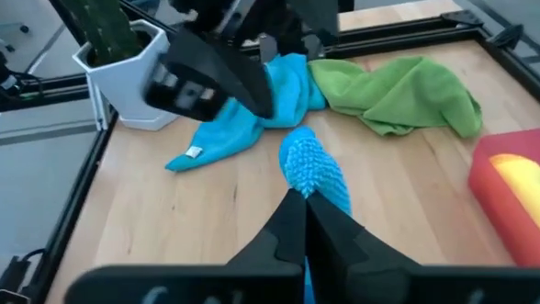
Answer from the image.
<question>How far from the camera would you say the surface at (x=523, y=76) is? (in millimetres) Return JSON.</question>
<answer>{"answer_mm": 475}</answer>
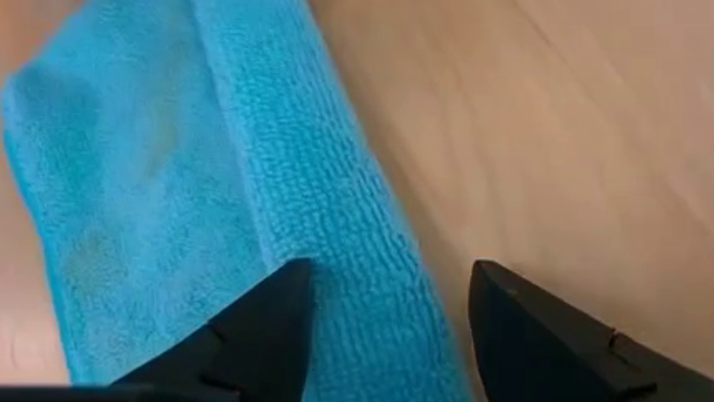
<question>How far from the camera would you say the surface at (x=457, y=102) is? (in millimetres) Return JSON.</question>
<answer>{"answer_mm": 128}</answer>
